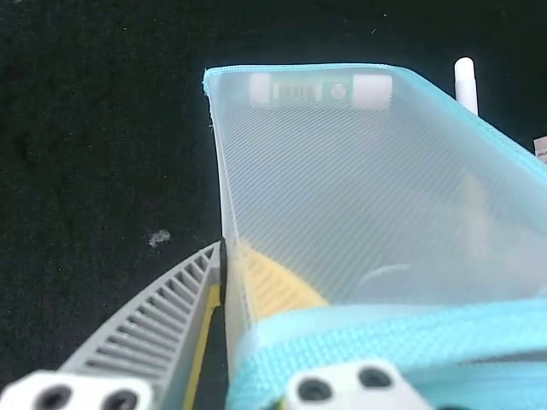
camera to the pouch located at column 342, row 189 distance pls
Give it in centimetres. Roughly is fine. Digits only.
20
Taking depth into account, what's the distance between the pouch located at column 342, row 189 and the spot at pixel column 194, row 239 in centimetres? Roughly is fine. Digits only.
9
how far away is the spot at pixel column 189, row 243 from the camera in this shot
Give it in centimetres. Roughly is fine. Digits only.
23
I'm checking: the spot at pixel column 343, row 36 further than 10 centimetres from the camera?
yes
